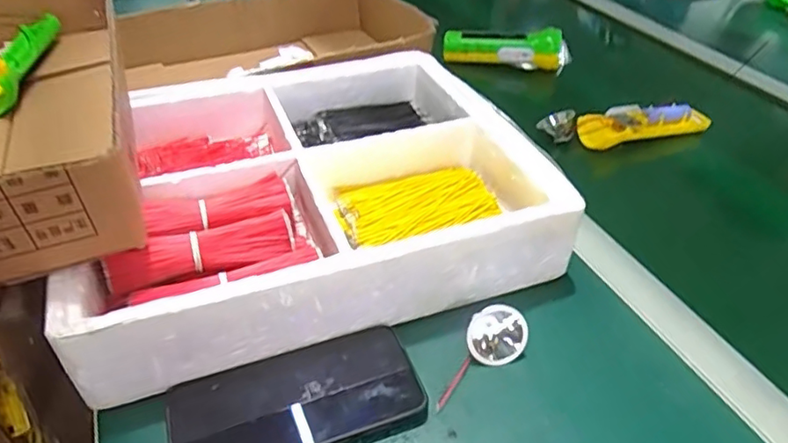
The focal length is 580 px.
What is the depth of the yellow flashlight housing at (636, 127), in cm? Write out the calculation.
Opposite edges: (578, 137), (705, 114)
Real size ≈ 15.2 cm
Size in the image = √((705 - 578)² + (137 - 114)²) = 129 px
Distance from the camera = focal length · real size / size in the image = 580 · 15.2 / 129 = 68.3 cm
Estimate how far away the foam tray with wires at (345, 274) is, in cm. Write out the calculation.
Opposite edges: (43, 329), (566, 176)
Real size ≈ 50.2 cm
Size in the image = √((566 - 43)² + (329 - 176)²) = 545 px
Distance from the camera = focal length · real size / size in the image = 580 · 50.2 / 545 = 53.4 cm
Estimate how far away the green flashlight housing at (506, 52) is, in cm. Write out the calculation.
Opposite edges: (442, 48), (568, 48)
Real size ≈ 18.3 cm
Size in the image = 568 - 442 = 126 px
Distance from the camera = focal length · real size / size in the image = 580 · 18.3 / 126 = 84.2 cm
